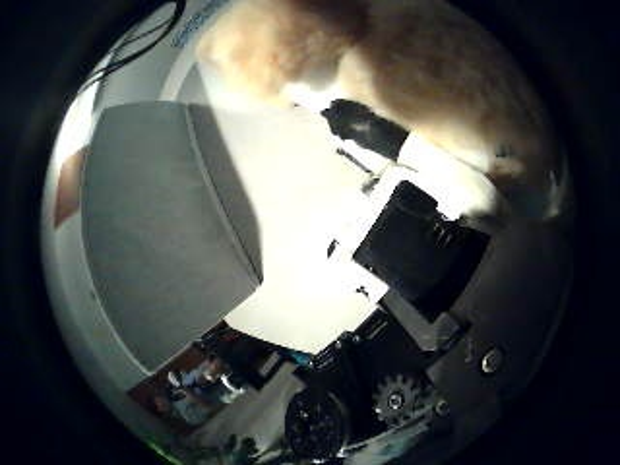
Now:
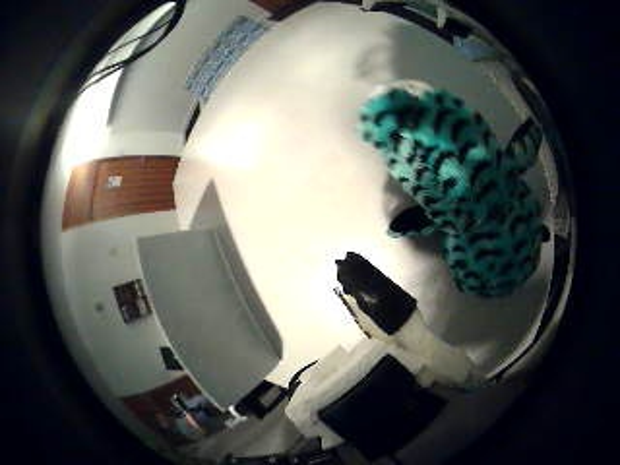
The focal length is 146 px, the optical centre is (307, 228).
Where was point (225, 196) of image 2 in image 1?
[207, 62]
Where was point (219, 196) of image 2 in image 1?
[200, 69]
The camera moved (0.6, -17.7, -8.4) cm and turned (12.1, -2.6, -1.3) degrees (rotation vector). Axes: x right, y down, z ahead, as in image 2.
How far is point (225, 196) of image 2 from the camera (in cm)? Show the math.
In image 1: (207, 62)
Lens distortion: too large to triangulate
Depth by eye ≈ 24.7 cm
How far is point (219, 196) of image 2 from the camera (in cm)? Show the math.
In image 1: (200, 69)
Lens distortion: too large to triangulate
Depth by eye ≈ 25.8 cm
